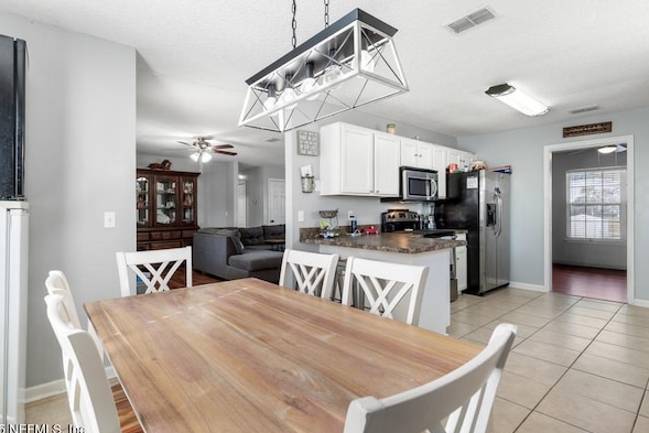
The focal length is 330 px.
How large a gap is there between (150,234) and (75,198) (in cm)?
464

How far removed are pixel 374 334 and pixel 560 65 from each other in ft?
10.2

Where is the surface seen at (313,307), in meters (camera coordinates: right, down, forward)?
(-0.05, 0.41, 1.50)

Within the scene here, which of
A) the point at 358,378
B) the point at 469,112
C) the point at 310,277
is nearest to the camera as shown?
the point at 358,378

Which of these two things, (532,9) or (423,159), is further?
(423,159)

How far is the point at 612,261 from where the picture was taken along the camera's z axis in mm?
6813

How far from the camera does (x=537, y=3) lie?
6.81 ft

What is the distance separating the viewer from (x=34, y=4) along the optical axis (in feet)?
6.38

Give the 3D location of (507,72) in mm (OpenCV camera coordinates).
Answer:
(1674, -1325, 3092)

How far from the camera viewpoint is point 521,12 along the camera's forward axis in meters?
2.16

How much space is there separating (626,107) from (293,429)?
547cm

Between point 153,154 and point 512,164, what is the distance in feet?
23.2

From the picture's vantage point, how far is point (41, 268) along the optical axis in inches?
83.5

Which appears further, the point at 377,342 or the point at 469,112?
the point at 469,112

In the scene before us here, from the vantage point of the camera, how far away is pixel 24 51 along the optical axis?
184 cm

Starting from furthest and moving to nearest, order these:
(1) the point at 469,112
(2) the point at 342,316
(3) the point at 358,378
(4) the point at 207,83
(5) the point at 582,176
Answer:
1. (5) the point at 582,176
2. (1) the point at 469,112
3. (4) the point at 207,83
4. (2) the point at 342,316
5. (3) the point at 358,378

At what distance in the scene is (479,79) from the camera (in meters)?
3.25

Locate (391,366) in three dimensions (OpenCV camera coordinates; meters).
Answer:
(0.19, 0.43, 0.95)

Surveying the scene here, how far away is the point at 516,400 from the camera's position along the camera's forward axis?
213 centimetres

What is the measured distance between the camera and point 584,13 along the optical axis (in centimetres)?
219

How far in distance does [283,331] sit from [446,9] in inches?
84.5

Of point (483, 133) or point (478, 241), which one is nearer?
point (478, 241)

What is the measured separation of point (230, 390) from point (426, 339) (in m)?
0.66
